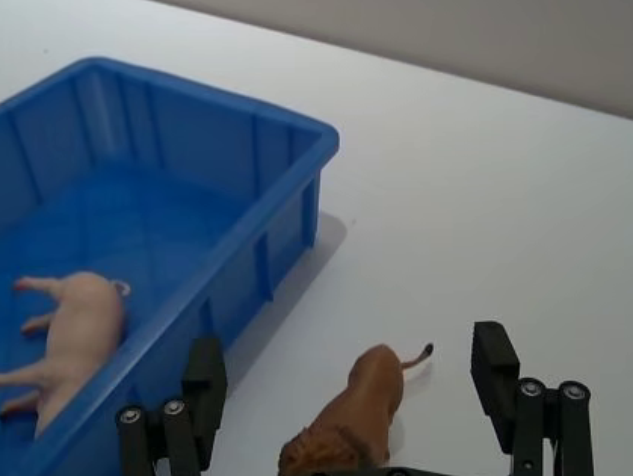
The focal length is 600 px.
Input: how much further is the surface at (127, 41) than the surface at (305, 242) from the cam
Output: 194 mm
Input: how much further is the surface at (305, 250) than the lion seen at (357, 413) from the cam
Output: 133 mm
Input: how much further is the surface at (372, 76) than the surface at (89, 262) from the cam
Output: 174 mm
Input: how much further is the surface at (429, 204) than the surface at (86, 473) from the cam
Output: 170 mm
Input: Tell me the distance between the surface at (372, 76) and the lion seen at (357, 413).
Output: 358 mm
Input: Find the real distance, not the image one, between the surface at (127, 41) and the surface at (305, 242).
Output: 316 mm
